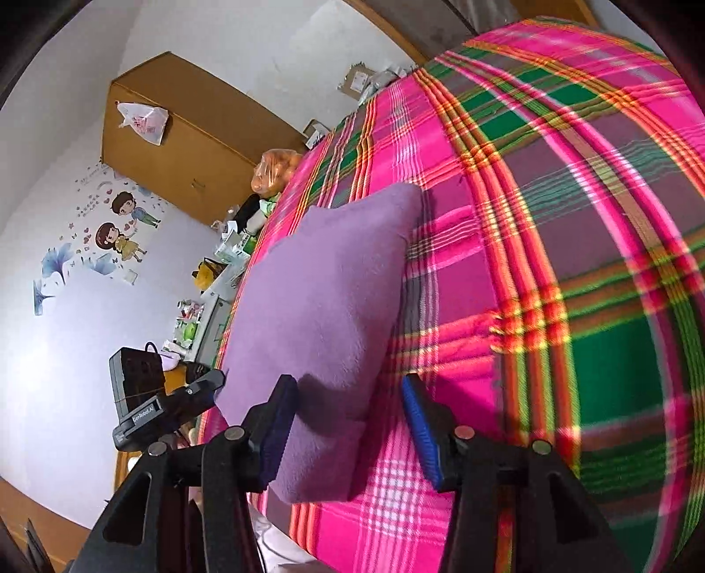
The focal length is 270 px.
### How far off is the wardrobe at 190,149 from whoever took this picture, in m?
1.183 m.

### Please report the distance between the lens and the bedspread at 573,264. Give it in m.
0.087 m.

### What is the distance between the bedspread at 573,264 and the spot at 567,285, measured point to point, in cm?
1.1 cm.

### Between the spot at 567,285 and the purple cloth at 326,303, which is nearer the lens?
The spot at 567,285.

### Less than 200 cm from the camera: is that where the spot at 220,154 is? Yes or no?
Yes.

